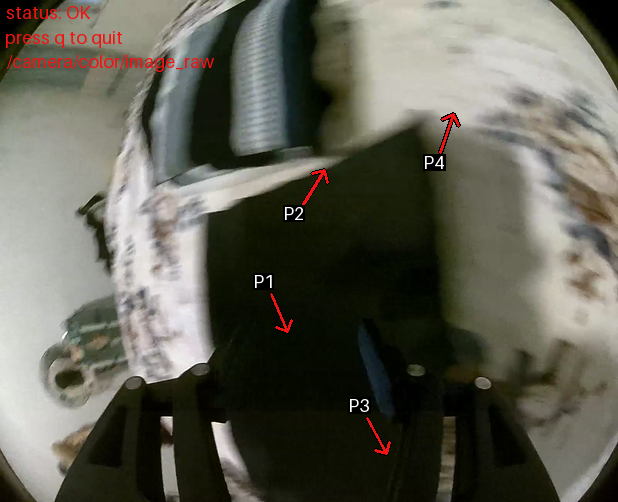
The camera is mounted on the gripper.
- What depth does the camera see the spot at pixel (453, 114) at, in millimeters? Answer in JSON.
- {"answer_mm": 133}
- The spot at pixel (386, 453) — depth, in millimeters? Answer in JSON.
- {"answer_mm": 164}
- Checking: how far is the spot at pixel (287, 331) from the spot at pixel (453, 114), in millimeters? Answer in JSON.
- {"answer_mm": 241}
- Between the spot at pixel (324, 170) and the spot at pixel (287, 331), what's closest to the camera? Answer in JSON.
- {"answer": "spot at pixel (324, 170)"}
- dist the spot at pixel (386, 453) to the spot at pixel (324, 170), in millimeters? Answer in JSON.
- {"answer_mm": 272}
